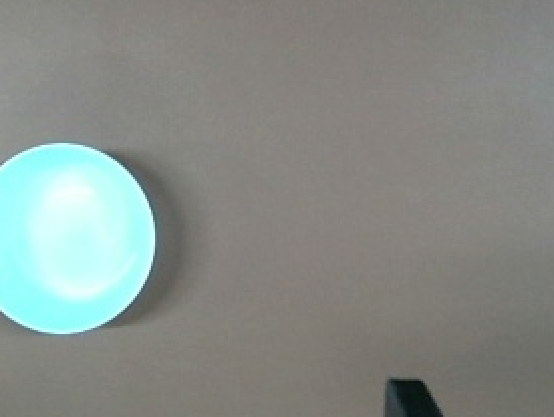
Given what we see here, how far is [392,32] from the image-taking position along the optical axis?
0.518m

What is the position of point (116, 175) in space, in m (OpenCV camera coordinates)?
(-0.105, -0.022, 0.495)

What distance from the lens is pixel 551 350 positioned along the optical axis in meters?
0.531

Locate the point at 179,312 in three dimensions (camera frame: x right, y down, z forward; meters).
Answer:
(-0.066, 0.069, 0.526)

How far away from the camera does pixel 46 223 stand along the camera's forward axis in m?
0.513

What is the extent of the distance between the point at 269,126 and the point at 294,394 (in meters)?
0.179

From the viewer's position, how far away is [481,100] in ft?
1.711

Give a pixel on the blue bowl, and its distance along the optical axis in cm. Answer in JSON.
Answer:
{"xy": [62, 235], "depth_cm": 51.5}

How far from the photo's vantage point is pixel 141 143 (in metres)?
0.520

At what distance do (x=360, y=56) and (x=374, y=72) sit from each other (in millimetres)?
14

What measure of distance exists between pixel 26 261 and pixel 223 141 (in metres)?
0.154

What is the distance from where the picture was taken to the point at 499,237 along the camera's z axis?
527mm

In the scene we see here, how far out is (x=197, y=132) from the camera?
52.0 cm

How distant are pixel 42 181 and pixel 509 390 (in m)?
0.336

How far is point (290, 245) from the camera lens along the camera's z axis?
0.525 metres
